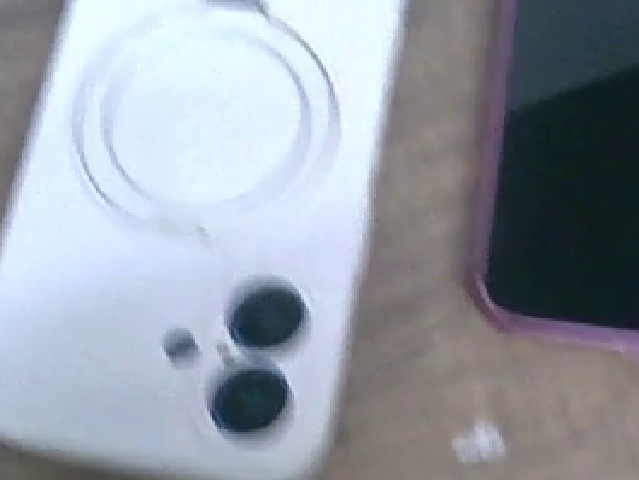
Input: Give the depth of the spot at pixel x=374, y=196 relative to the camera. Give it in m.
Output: 0.216m
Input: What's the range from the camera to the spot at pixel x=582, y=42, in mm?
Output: 221mm
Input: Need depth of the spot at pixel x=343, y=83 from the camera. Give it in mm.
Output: 213mm
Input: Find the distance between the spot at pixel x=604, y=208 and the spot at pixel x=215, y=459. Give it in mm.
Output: 99mm
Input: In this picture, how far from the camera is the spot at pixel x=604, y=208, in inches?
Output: 8.1in
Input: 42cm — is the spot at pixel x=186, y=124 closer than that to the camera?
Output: yes
